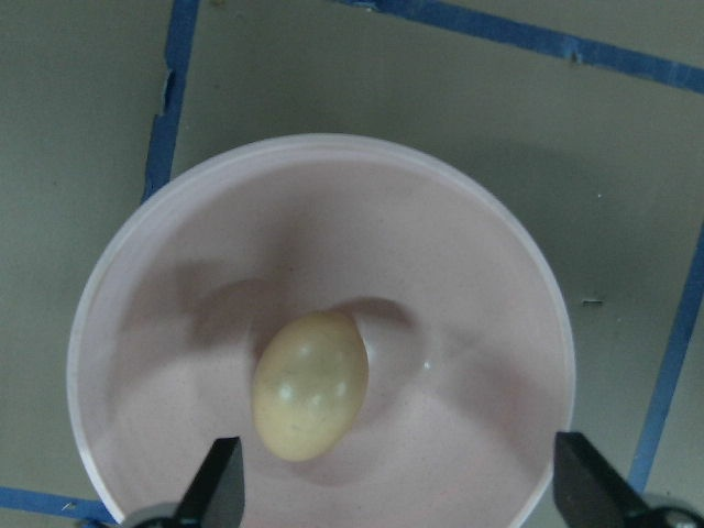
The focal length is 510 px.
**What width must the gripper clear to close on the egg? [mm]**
42

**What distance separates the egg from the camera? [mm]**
182

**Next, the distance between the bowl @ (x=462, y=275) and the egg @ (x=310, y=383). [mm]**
70

